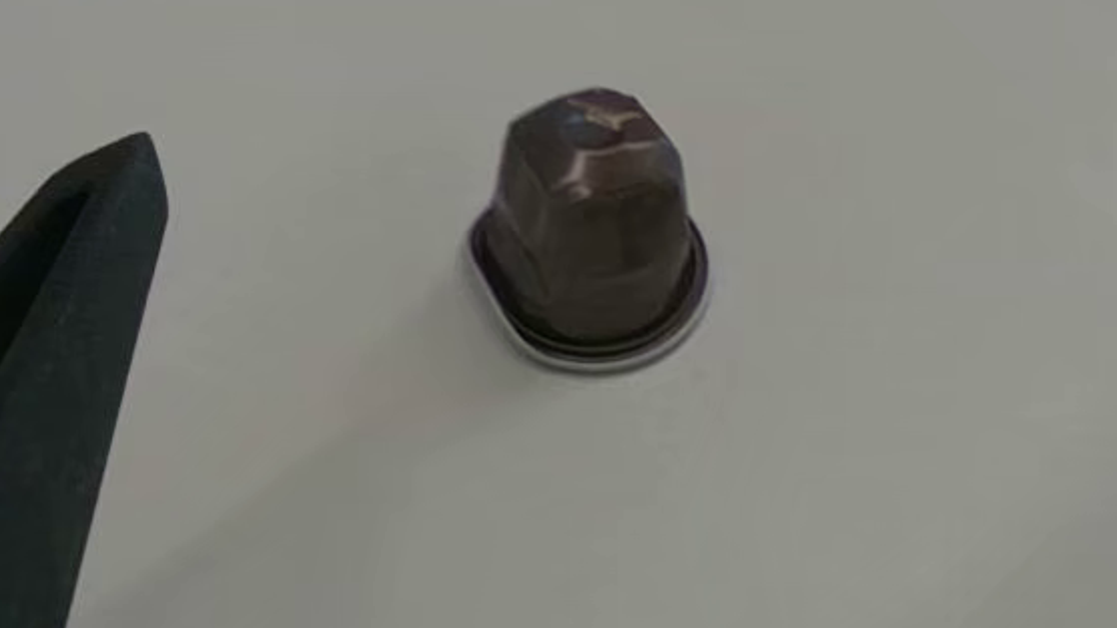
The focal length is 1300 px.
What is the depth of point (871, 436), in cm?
18.4
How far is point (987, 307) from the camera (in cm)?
19.6
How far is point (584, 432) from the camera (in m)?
0.185
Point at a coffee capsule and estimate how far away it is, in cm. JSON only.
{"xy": [594, 223], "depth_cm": 16.6}
